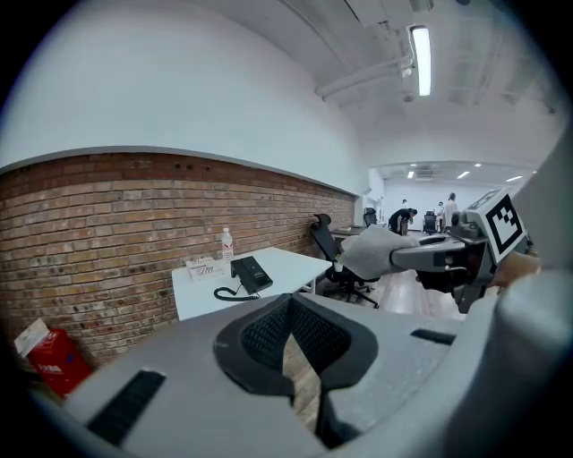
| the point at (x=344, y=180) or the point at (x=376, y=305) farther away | the point at (x=344, y=180) |
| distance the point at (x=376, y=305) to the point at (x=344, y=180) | 1.86 m |
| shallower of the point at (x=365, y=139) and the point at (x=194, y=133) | the point at (x=194, y=133) |
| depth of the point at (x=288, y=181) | 1.34 m |
